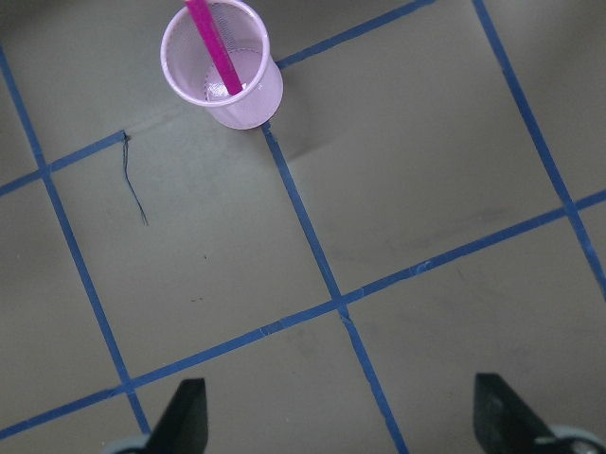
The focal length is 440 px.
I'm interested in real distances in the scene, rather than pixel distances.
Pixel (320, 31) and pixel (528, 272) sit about 31.4 centimetres from each other.
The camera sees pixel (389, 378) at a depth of 43.4 centimetres.
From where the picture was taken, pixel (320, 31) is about 44.5 centimetres away.
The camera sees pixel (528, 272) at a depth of 42.3 centimetres.
